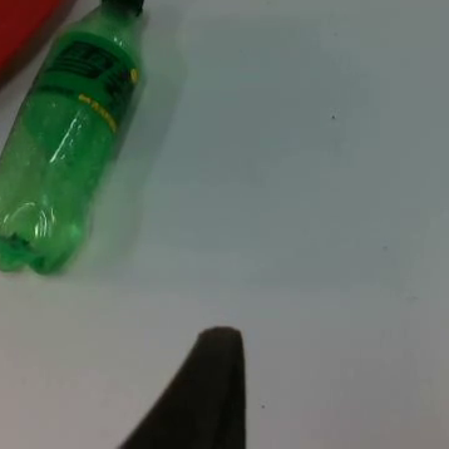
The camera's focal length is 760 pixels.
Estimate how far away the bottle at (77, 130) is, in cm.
46.7
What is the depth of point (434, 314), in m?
0.433
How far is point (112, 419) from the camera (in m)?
0.402
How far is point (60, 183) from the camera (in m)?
0.448
